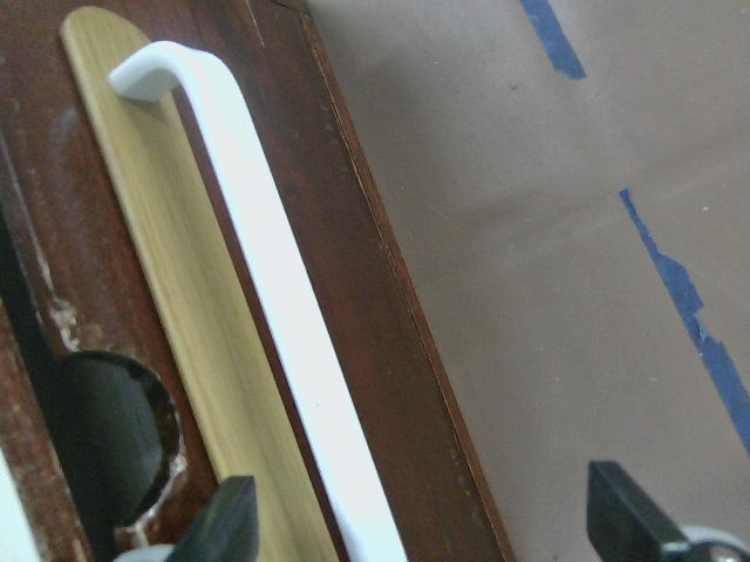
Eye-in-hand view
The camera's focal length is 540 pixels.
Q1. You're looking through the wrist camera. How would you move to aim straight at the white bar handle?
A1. Left by 66 mm and up by 115 mm

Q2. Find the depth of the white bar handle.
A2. 136 mm

